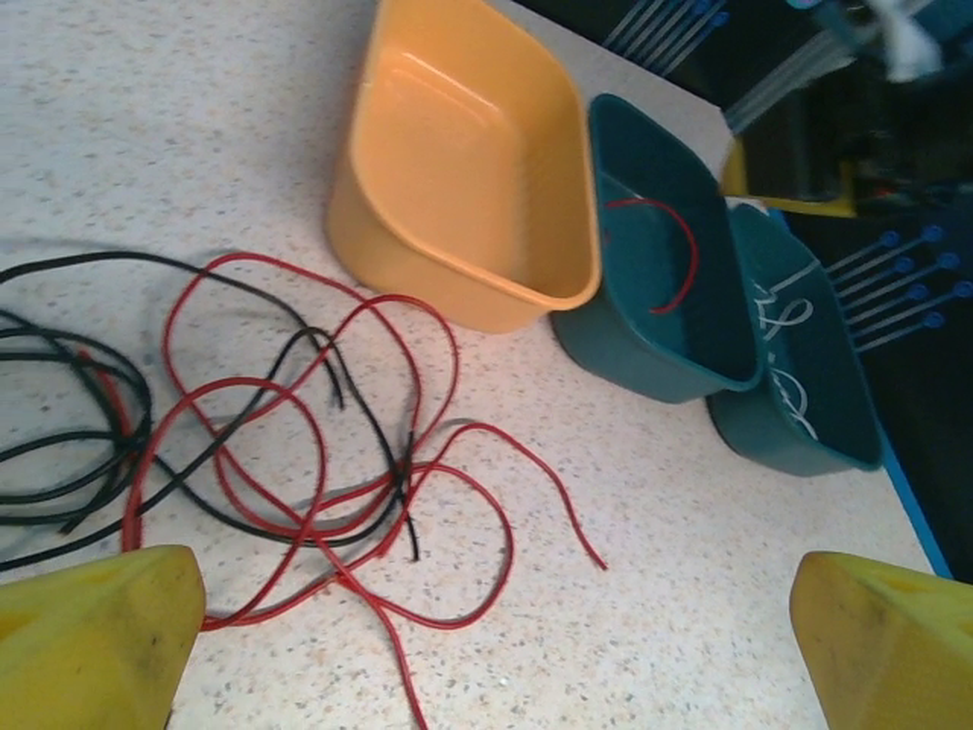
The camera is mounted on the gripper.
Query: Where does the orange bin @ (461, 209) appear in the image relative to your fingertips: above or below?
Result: above
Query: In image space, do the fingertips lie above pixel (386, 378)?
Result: no
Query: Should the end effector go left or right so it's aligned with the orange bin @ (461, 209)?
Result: left
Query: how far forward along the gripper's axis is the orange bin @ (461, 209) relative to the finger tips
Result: 34.5 cm
